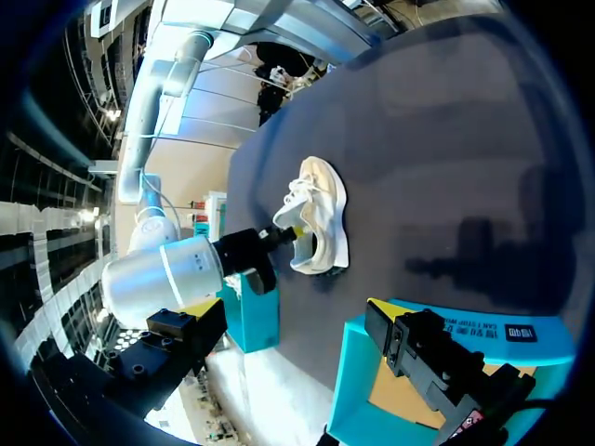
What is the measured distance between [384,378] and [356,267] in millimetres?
271

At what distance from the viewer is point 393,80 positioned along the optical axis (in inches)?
12.39

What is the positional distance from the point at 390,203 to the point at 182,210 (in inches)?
92.10

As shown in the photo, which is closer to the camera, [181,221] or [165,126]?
[165,126]

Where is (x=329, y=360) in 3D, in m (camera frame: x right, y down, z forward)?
(0.092, 0.366, 0.444)

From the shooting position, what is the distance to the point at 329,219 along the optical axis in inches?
16.23

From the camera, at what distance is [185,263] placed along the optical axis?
23.5cm

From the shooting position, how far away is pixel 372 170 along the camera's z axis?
383 mm

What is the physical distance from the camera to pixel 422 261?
11.44 inches

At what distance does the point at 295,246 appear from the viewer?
17.60 inches

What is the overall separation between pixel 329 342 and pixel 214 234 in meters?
1.693

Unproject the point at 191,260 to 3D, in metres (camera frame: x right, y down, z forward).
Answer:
(-0.144, 0.045, 0.241)

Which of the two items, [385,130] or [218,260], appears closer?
[218,260]

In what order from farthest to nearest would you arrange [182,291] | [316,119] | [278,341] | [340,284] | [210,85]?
[210,85] → [278,341] → [316,119] → [340,284] → [182,291]

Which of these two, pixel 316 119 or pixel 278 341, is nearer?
pixel 316 119

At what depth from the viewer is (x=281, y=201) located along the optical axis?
66.5 cm

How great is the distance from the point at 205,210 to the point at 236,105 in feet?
5.052

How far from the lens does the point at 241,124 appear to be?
2.355m

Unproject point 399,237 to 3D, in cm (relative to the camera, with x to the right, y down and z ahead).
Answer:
(19.3, 1.8, 33.2)

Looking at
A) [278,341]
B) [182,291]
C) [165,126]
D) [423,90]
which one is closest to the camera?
[182,291]

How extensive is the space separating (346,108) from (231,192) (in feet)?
2.869

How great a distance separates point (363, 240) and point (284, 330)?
436 mm

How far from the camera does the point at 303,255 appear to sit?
446 millimetres
